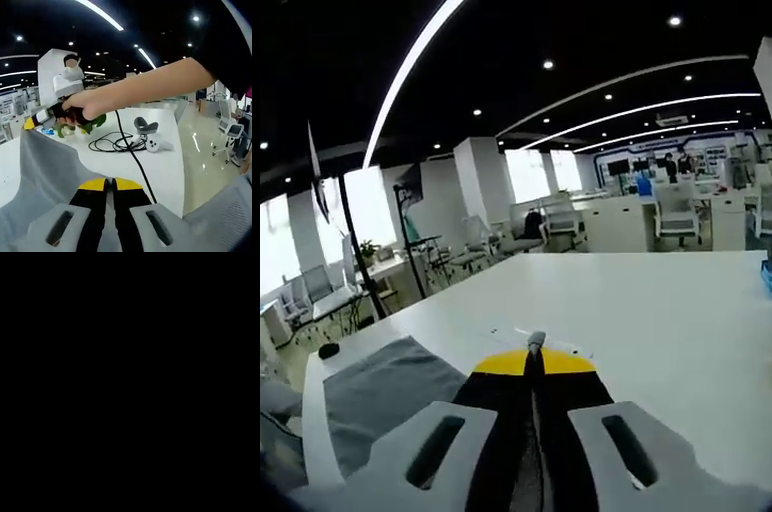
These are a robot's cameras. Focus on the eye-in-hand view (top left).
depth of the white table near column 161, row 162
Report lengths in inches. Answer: 16.6 in
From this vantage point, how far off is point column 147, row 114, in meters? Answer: 1.253 m
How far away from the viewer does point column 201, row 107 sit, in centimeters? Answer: 451.4 cm
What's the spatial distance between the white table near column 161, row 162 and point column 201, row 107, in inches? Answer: 219.3 in
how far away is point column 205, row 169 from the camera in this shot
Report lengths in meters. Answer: 1.352 m
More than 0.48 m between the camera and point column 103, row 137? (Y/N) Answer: Y
